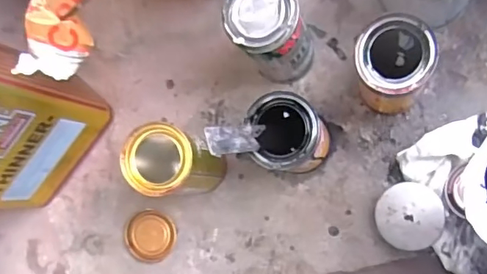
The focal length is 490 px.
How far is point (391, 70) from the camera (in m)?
0.48
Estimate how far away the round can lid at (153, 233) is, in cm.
61.6
